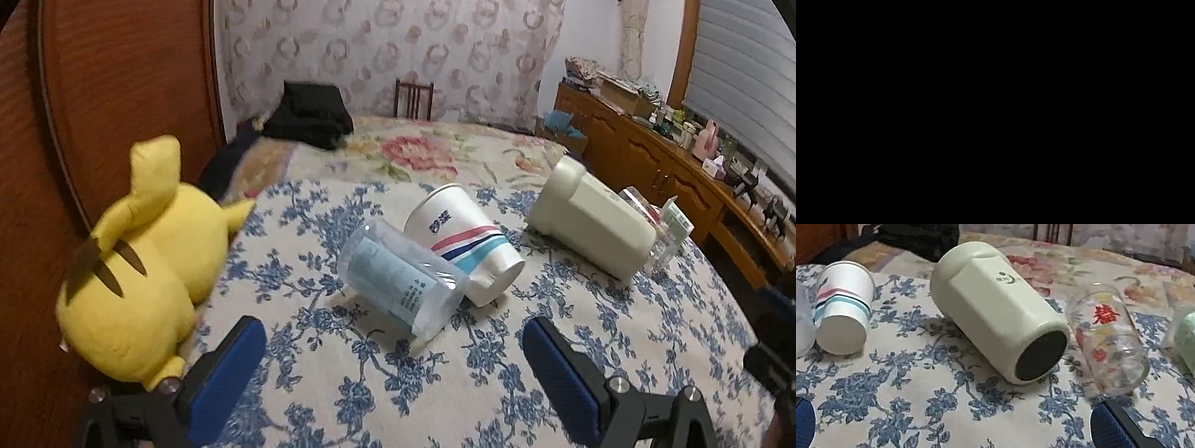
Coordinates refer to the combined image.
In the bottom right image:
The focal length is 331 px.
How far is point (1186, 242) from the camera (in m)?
1.722
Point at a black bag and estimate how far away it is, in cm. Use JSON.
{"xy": [926, 224], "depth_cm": 127.7}
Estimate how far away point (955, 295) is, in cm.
30.8
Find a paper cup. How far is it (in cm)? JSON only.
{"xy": [845, 307], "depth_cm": 30.1}
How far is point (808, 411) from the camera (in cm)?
10.5
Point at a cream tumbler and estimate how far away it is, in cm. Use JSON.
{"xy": [999, 310], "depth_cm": 27.2}
